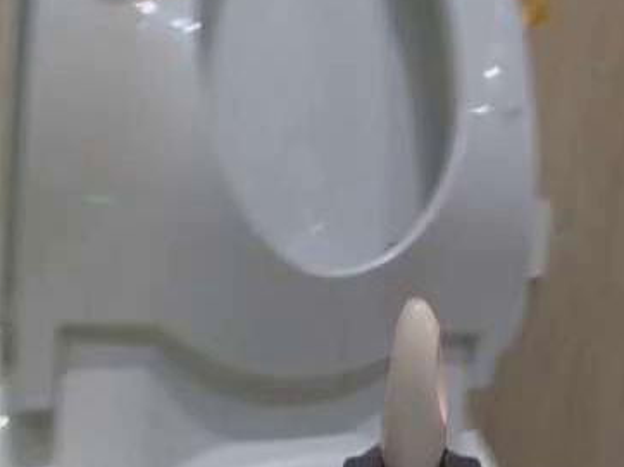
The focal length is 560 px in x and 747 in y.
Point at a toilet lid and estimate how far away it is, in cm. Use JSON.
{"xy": [274, 118], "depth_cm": 43.9}
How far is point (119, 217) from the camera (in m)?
0.318
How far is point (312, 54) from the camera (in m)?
0.457
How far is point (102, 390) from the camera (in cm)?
34.5
